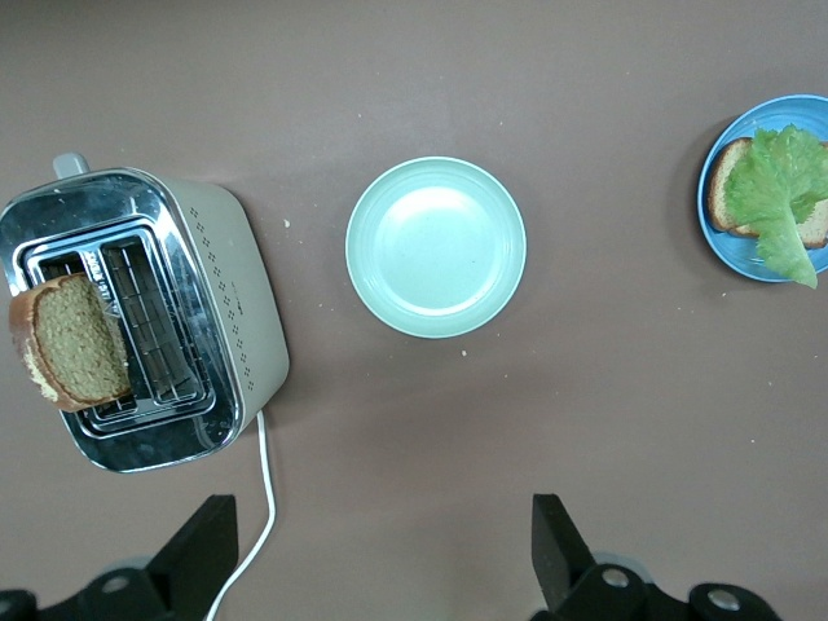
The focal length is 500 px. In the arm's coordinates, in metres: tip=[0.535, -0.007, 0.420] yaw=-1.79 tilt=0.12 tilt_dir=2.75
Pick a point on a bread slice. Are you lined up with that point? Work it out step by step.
Bread slice: at (70, 346)
Going straight down, the gripper lands at: (415, 296)
Error right in the image ≈ -0.262 m
Error up in the image ≈ 0.001 m
Image right, in the arm's axes = (cos(yaw), sin(yaw)) = (cos(-1.79), sin(-1.79)) = (-0.217, -0.976)
Image up, in the arm's axes = (-sin(yaw), cos(yaw)) = (0.976, -0.217)
Move = error right · image right + error up · image up = -0.262 · (-0.217, -0.976) + 0.001 · (0.976, -0.217) = (0.058, 0.255) m
Goal = tip + move = (0.535, -0.007) + (0.058, 0.255) = (0.593, 0.248) m
Length of the move = √(0.058² + 0.255²) = 0.262 m
Lined up (within 0.02 m)? 0.262 ≥ 0.02, so no
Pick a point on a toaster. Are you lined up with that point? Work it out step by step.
Toaster: at (168, 251)
Going straight down, the gripper lands at: (415, 296)
Error right in the image ≈ -0.190 m
Error up in the image ≈ 0.069 m
Image right, in the arm's axes = (cos(yaw), sin(yaw)) = (cos(-1.79), sin(-1.79)) = (-0.217, -0.976)
Image up, in the arm's axes = (-sin(yaw), cos(yaw)) = (0.976, -0.217)
Move = error right · image right + error up · image up = -0.190 · (-0.217, -0.976) + 0.069 · (0.976, -0.217) = (0.109, 0.170) m
Goal = tip + move = (0.535, -0.007) + (0.109, 0.170) = (0.644, 0.163) m
Length of the move = √(0.109² + 0.170²) = 0.202 m
Lined up (within 0.02 m)? 0.202 ≥ 0.02, so no
